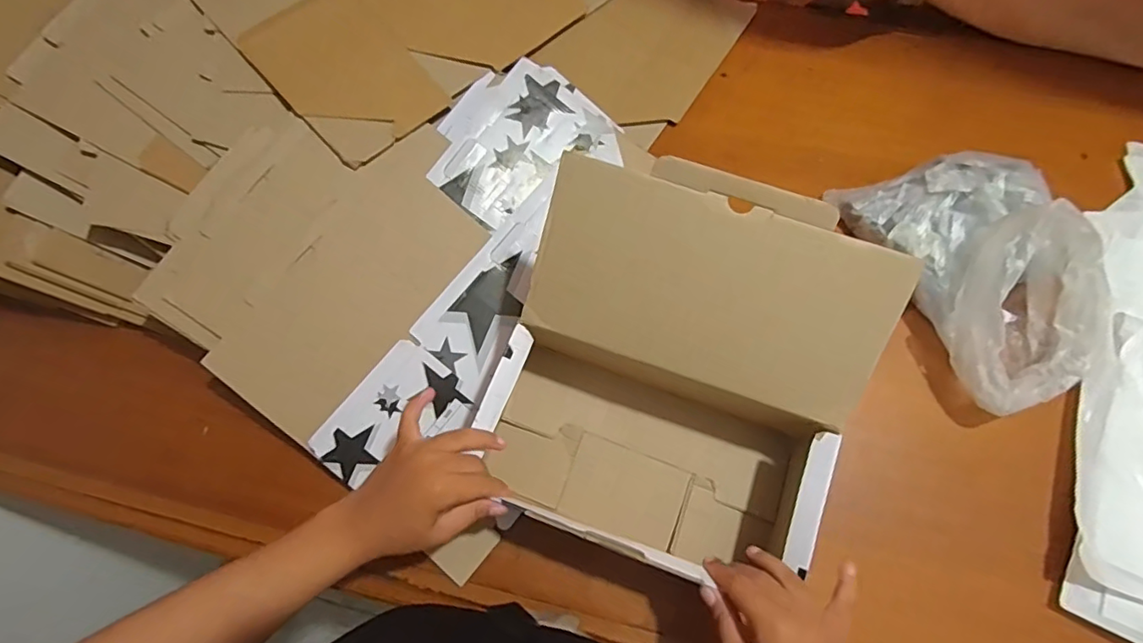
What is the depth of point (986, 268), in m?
0.467
